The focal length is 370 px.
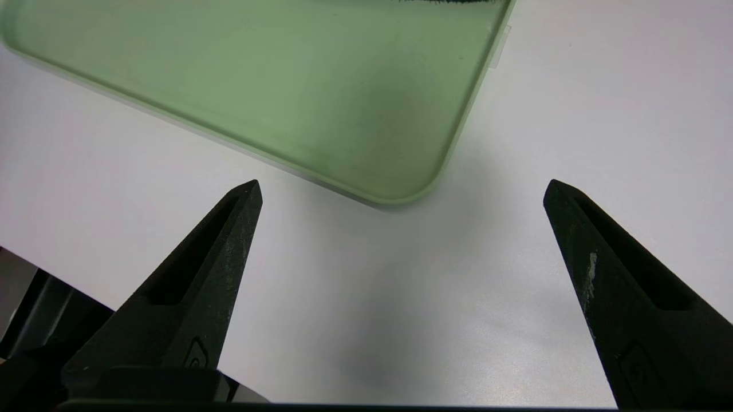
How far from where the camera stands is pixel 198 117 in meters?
0.271

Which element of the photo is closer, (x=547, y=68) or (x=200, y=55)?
(x=547, y=68)

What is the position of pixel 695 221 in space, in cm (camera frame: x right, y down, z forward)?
(18.4, 0.7, 20.8)

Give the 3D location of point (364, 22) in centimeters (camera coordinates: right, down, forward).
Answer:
(-0.3, -12.9, 25.6)

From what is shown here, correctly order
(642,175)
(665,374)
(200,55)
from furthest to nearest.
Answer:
(200,55), (642,175), (665,374)

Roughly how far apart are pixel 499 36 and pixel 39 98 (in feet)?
1.181

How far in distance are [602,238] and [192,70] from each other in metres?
0.288

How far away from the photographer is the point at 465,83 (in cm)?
23.9

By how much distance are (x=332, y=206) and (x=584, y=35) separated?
193mm

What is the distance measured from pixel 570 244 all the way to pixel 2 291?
1.770 feet

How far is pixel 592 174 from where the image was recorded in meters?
0.221

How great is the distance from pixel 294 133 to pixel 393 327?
144mm

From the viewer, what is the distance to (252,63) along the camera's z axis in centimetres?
26.8

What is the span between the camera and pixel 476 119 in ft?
0.778

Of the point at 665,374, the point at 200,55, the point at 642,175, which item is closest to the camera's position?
the point at 665,374

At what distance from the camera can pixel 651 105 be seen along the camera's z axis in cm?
22.0

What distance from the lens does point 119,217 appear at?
274 millimetres

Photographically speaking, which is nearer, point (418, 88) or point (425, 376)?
point (425, 376)

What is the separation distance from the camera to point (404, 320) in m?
0.229

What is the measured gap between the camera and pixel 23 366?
10.81 inches

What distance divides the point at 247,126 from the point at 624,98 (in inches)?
9.61

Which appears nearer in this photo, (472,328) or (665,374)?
(665,374)

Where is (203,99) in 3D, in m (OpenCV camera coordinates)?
(-0.122, -0.080, 0.272)
